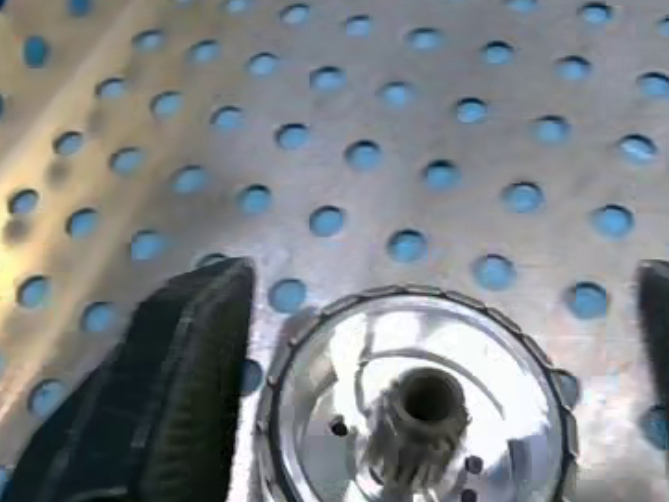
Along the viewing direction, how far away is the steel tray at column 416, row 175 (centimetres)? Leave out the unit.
13.8

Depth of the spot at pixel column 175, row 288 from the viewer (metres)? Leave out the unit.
0.092

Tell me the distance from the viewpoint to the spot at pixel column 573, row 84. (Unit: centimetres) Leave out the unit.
14.3

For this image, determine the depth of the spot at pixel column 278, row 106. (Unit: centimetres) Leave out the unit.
15.2

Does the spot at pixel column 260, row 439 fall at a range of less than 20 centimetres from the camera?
Yes.

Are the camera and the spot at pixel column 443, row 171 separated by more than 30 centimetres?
No.

